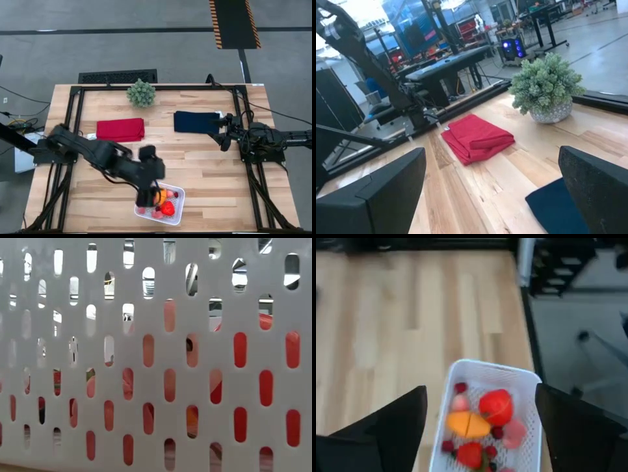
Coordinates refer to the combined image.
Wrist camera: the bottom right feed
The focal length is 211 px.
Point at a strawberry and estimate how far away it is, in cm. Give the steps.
Position in the image: (470, 452)
Opposite edges: (456, 455), (481, 455)
Size in the image = 481 - 456 = 25 px
Physical size ≈ 4.1 cm
Distance = focal length × physical size / size in the image = 211 × 4.1 / 25 = 34.6 cm
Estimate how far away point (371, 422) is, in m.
0.066
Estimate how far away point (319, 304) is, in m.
0.444
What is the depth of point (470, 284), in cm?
48.1
